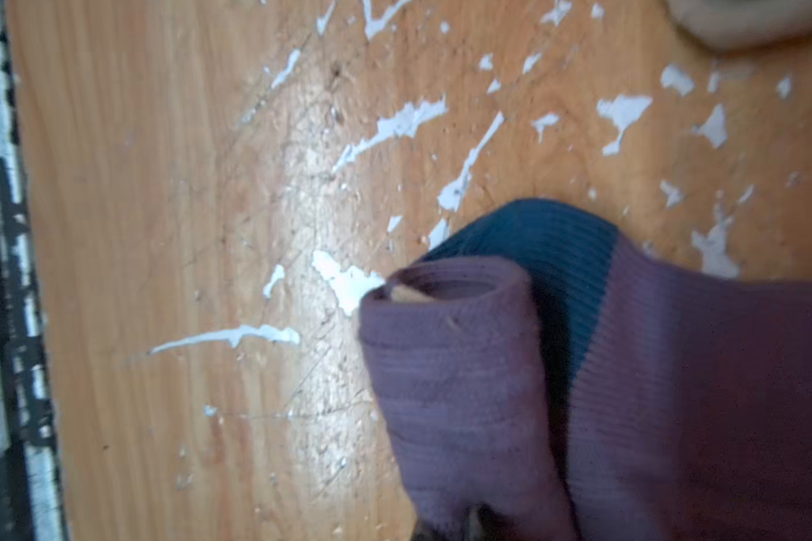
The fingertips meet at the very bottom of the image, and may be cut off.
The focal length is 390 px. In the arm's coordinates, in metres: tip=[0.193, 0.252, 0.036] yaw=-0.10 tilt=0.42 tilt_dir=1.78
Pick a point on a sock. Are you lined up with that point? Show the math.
Sock: at (788, 434)
Going straight down, the gripper lands at: (450, 524)
Gap right in the image ≈ 0.085 m
Gap up in the image ≈ 0.018 m
Image right, in the arm's axes = (cos(yaw), sin(yaw)) = (cos(-0.10), sin(-0.10)) = (0.995, -0.100)
Image up, in the arm's axes = (-sin(yaw), cos(yaw)) = (0.100, 0.995)
Move = gap right × image right + gap up × image up = 0.085 × (0.995, -0.100) + 0.018 × (0.100, 0.995) = (0.086, 0.009) m
New position = tip + move = (0.193, 0.252) + (0.086, 0.009) = (0.279, 0.261) m
Distance to move = √(0.086² + 0.009²) = 0.086 m
Lined up (within 0.02 m)? 0.086 ≥ 0.02, so no
